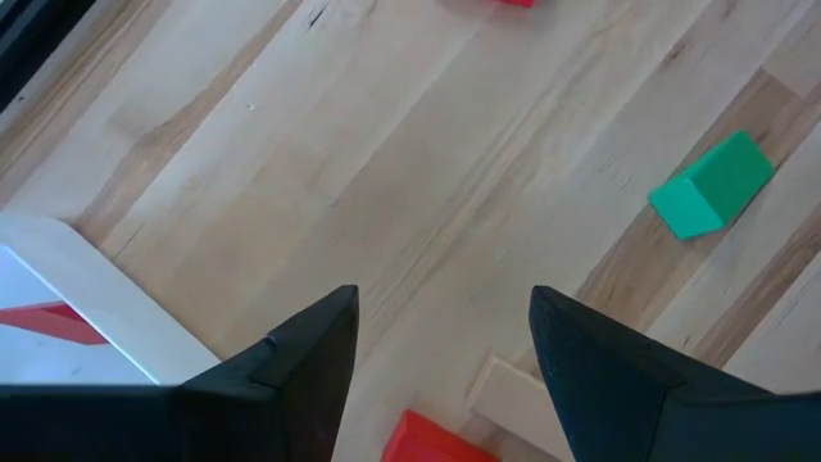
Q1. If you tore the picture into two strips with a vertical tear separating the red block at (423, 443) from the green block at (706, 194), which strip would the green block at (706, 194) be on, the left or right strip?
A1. right

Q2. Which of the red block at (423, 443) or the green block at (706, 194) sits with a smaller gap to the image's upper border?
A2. the green block

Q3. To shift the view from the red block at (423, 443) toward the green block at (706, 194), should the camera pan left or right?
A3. right

